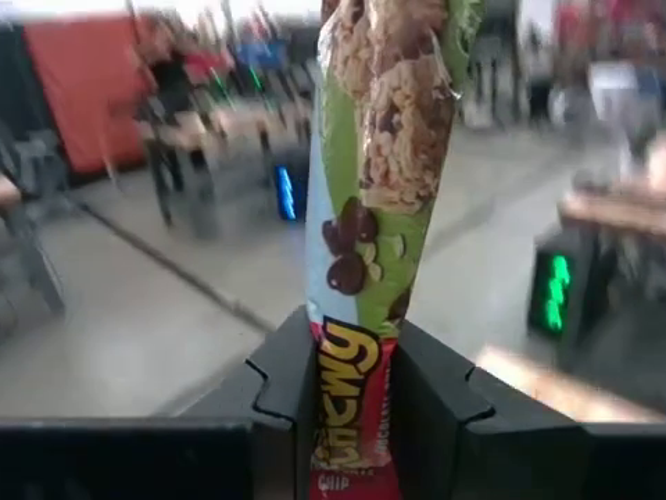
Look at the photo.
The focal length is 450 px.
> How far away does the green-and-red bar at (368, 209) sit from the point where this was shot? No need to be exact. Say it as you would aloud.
Eight centimetres
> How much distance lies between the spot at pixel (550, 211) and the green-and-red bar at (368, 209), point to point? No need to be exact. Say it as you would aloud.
Three hundred ninety-four centimetres
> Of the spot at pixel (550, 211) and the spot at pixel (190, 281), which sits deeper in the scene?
The spot at pixel (550, 211)
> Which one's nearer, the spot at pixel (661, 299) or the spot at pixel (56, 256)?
The spot at pixel (661, 299)
